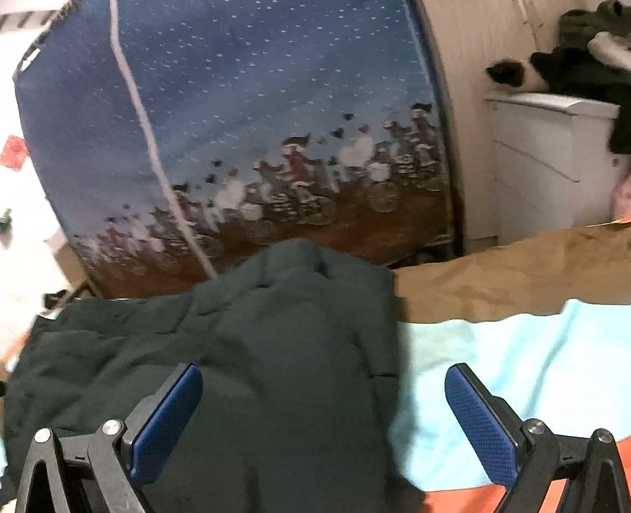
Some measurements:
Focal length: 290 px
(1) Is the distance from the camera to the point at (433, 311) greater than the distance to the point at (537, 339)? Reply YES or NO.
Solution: YES
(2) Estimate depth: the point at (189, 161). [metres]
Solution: 0.742 m
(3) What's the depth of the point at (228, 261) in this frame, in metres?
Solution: 0.898 m
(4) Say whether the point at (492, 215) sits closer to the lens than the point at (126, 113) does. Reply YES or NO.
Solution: NO
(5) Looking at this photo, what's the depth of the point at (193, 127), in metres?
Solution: 0.700 m
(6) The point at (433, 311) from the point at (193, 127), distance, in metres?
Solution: 0.753 m
